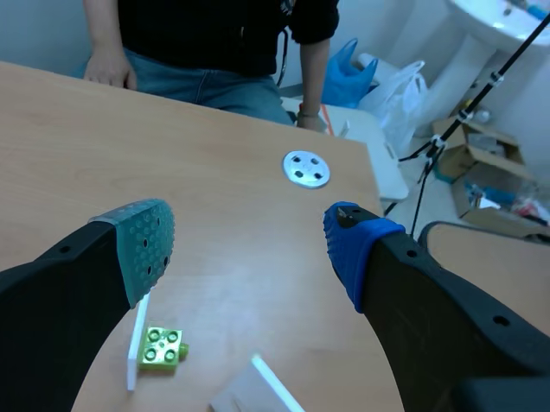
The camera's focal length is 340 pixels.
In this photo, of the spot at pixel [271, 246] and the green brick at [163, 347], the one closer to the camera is the green brick at [163, 347].
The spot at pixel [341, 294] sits 40 cm from the camera.
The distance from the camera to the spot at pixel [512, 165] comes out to 172 cm.
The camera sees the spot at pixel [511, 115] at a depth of 194 cm.
